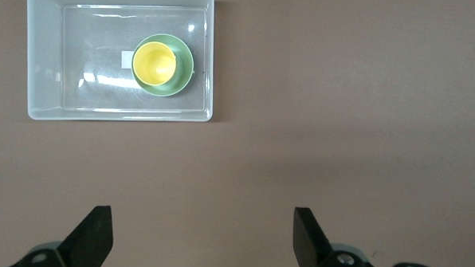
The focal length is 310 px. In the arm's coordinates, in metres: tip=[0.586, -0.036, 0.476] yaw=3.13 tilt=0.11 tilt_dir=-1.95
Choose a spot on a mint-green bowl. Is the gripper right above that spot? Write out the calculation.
Mint-green bowl: at (182, 77)
Spot straight below the gripper: (209, 142)
Gap right in the image ≈ -0.048 m
Gap up in the image ≈ 0.128 m
Image right, in the arm's axes = (cos(yaw), sin(yaw)) = (cos(3.13), sin(3.13)) = (-1.000, 0.012)
Image up, in the arm's axes = (-sin(yaw), cos(yaw)) = (-0.012, -1.000)
Move = gap right × image right + gap up × image up = -0.048 × (-1.000, 0.012) + 0.128 × (-0.012, -1.000) = (0.046, -0.129) m
New position = tip + move = (0.586, -0.036) + (0.046, -0.129) = (0.632, -0.165) m
Distance to move = √(0.046² + (-0.129)²) = 0.137 m
Lined up (within 0.02 m)? 0.137 ≥ 0.02, so no
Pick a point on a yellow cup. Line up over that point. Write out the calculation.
Yellow cup: at (153, 62)
Spot straight below the gripper: (209, 142)
Gap right in the image ≈ -0.099 m
Gap up in the image ≈ 0.155 m
Image right, in the arm's axes = (cos(yaw), sin(yaw)) = (cos(3.13), sin(3.13)) = (-1.000, 0.012)
Image up, in the arm's axes = (-sin(yaw), cos(yaw)) = (-0.012, -1.000)
Move = gap right × image right + gap up × image up = -0.099 × (-1.000, 0.012) + 0.155 × (-0.012, -1.000) = (0.097, -0.156) m
New position = tip + move = (0.586, -0.036) + (0.097, -0.156) = (0.683, -0.192) m
Distance to move = √(0.097² + (-0.156)²) = 0.184 m
Lined up before the move (within 0.02 m)? 0.184 ≥ 0.02, so no
